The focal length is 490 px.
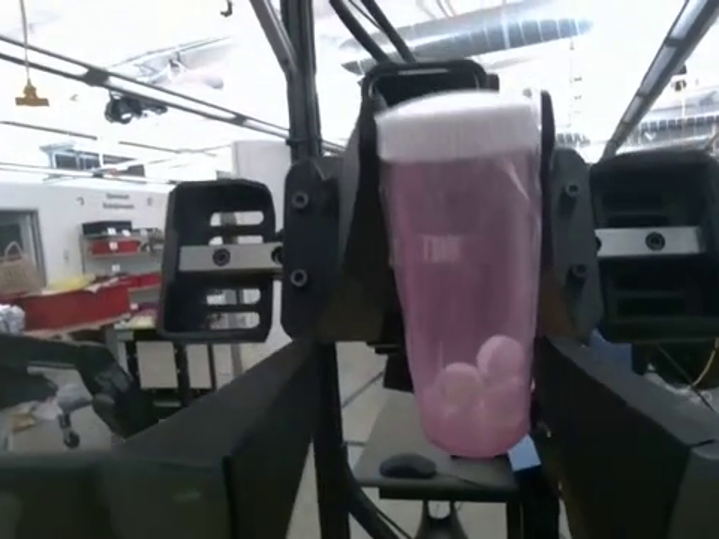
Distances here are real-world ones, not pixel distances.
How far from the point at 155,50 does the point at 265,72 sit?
937mm

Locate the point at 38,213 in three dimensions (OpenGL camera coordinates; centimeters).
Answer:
(-335.0, 58.6, -511.5)

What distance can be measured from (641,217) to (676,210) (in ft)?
0.043

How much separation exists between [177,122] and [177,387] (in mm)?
2738

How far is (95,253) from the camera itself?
4971 mm

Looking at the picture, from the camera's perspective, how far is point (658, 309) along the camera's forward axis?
0.153m

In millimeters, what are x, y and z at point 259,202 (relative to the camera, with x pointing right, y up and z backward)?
(-36, 25, -179)

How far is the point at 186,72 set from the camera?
14.356 feet

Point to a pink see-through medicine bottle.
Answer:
[468, 270]

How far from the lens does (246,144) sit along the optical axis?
16.315ft

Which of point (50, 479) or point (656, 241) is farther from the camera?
point (656, 241)

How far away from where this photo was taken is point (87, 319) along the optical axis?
3.212 m

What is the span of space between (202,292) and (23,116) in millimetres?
5710

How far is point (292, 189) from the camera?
0.160 meters

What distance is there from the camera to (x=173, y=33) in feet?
13.029

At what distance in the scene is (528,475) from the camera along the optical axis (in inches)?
39.35

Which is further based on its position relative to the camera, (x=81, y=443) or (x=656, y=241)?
(x=81, y=443)

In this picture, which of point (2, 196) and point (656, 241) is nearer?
point (656, 241)
